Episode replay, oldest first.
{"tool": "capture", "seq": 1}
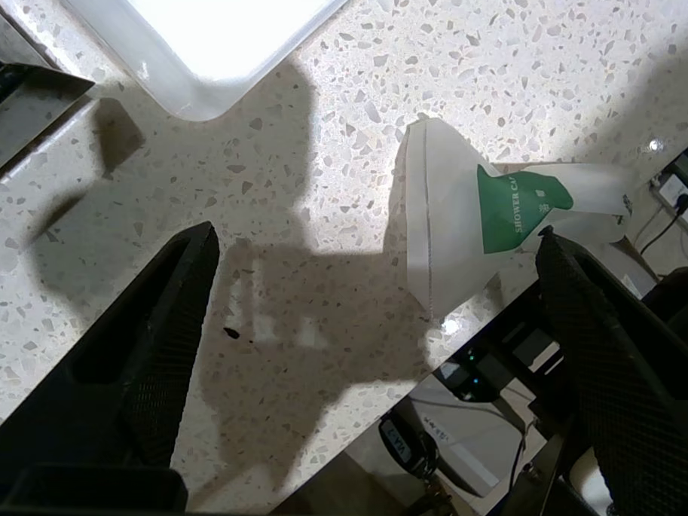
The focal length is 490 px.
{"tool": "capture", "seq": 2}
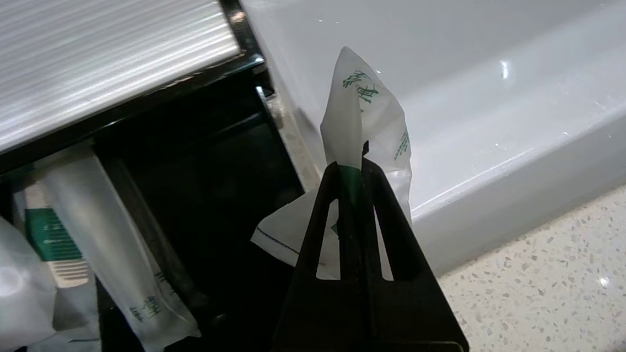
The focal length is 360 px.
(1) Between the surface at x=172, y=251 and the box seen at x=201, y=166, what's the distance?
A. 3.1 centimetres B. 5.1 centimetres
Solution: B
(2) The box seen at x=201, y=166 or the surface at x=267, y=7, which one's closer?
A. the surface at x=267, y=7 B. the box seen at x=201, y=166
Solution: B
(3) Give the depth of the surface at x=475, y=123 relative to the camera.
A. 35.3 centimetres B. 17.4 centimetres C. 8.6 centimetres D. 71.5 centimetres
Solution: A
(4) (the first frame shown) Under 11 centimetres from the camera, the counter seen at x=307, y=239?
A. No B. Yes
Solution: A
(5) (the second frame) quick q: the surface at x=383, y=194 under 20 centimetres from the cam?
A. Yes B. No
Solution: A
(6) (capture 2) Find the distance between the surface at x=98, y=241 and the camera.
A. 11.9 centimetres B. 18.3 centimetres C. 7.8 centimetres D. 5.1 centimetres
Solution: B
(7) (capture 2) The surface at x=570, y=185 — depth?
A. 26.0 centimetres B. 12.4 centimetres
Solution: A
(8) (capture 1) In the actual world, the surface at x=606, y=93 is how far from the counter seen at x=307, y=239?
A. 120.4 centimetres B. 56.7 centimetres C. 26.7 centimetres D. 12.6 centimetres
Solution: D
